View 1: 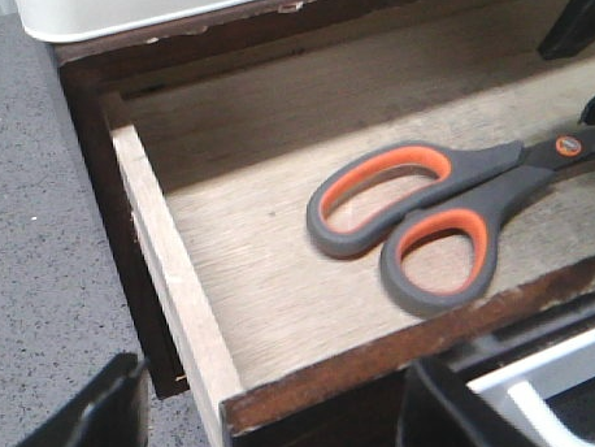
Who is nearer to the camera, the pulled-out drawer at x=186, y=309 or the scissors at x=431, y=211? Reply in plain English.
That's the pulled-out drawer.
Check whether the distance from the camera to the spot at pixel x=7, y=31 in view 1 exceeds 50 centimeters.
Yes.
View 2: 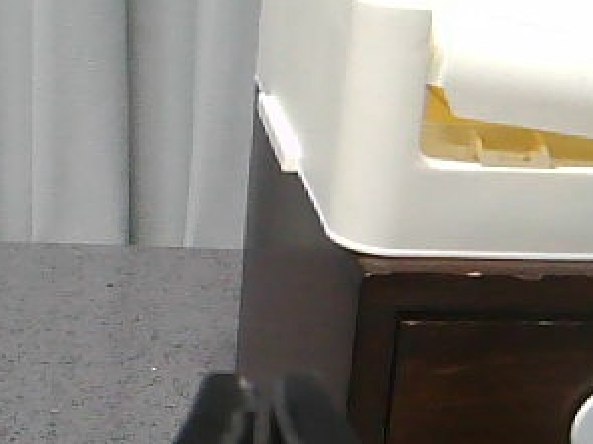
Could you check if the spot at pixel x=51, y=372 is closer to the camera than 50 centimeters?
No.
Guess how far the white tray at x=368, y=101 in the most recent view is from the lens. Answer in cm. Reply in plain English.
Maybe 27.4 centimeters.
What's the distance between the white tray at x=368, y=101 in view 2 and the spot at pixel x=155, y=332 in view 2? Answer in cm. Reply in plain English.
Roughly 43.6 centimeters.
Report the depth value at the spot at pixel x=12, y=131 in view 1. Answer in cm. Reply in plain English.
Approximately 52.8 centimeters.
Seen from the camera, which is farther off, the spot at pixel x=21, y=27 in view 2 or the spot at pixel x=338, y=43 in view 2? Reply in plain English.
The spot at pixel x=21, y=27 in view 2, it's more distant.
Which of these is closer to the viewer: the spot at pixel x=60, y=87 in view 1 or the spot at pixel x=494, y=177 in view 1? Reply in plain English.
The closer one is the spot at pixel x=60, y=87 in view 1.
